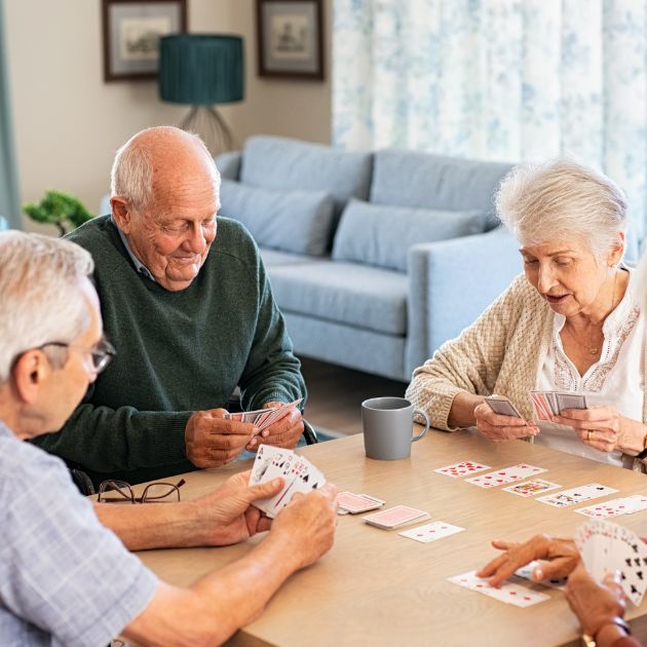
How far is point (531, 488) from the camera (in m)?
2.22
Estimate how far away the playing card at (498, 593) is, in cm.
179.5
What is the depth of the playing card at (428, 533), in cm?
202.0
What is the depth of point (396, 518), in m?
2.07
